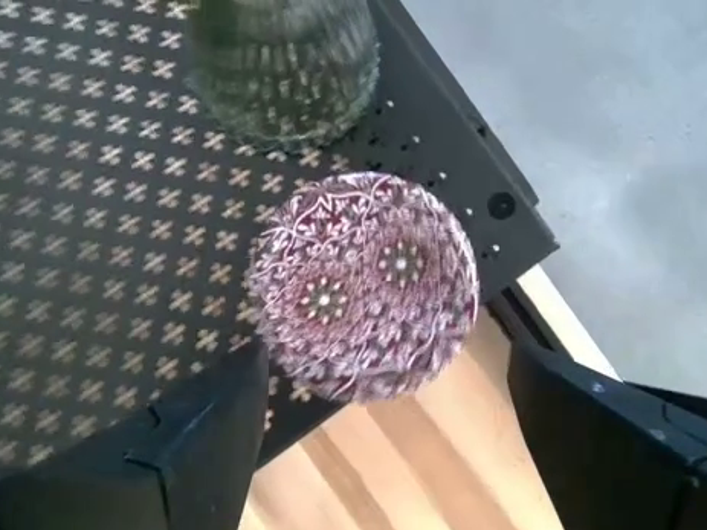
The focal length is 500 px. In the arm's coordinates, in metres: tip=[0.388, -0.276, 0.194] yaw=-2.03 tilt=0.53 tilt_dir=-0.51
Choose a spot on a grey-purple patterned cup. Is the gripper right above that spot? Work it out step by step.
Grey-purple patterned cup: at (365, 287)
Where the gripper would land: (390, 360)
Offset right in the picture ≈ -0.006 m
Offset up in the picture ≈ 0.018 m
Picture right, in the arm's axes = (cos(yaw), sin(yaw)) = (cos(-2.03), sin(-2.03)) = (-0.443, -0.896)
Picture up, in the arm's axes = (-sin(yaw), cos(yaw)) = (0.896, -0.443)
Move = offset right × picture right + offset up × picture up = -0.006 × (-0.443, -0.896) + 0.018 × (0.896, -0.443) = (0.019, -0.003) m
Goal = tip + move = (0.388, -0.276) + (0.019, -0.003) = (0.407, -0.279) m
Length of the move = √(0.019² + (-0.003)²) = 0.019 m
Lined up (within 0.02 m)? 0.019 < 0.02, so yes
